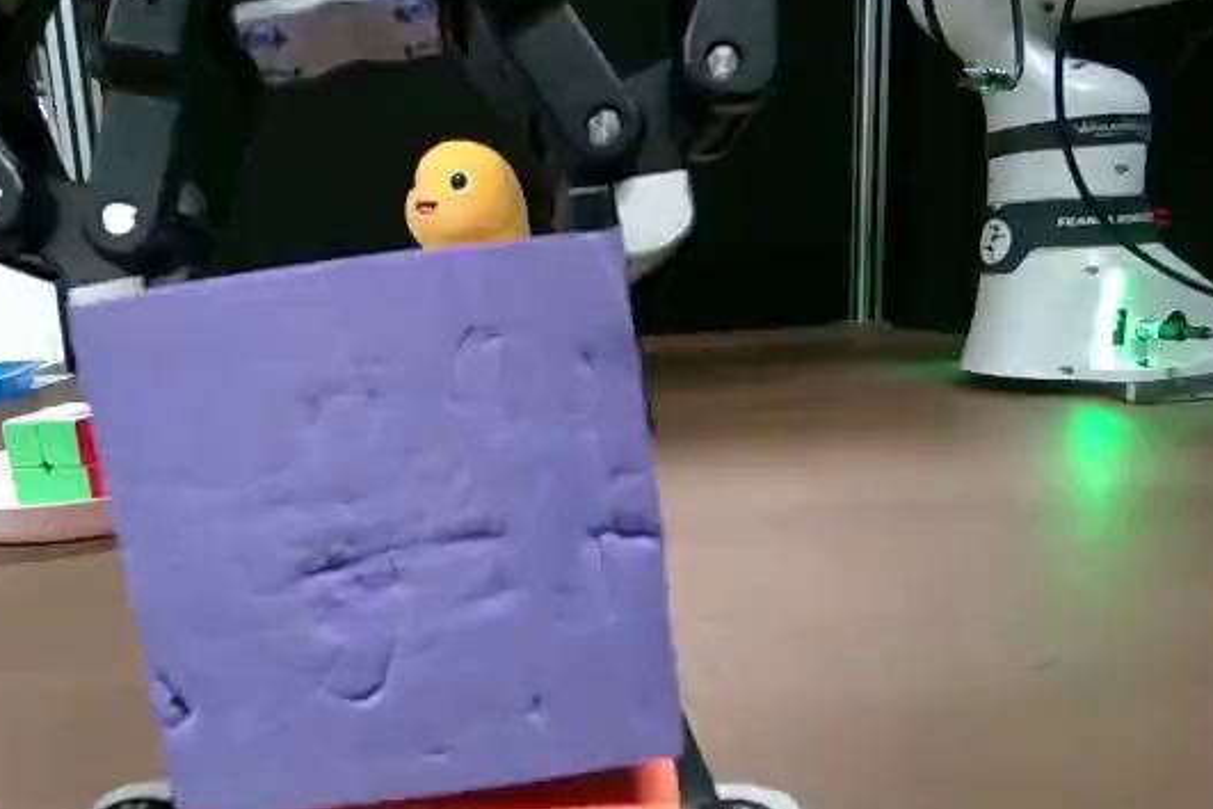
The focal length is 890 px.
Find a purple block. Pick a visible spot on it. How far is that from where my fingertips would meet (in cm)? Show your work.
Where the fingertips would meet: pixel (471, 725), depth: about 15.6 cm
Purple block: pixel (380, 460), depth: about 8.9 cm
Forward = object depth - fingertip depth = 8.9 - 15.6 = -6.7 cm
Right of the fingertips: about -0.6 cm
Down from the fingertips: about -4.8 cm
Straight-line distance = sqrt(forward^2 + right^2 + down^2) = sqrt((-6.7)^2 + (-0.6)^2 + (-4.8)^2) = 8.3 cm
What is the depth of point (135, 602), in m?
0.092
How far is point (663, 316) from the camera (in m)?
1.372
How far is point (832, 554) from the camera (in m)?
0.361
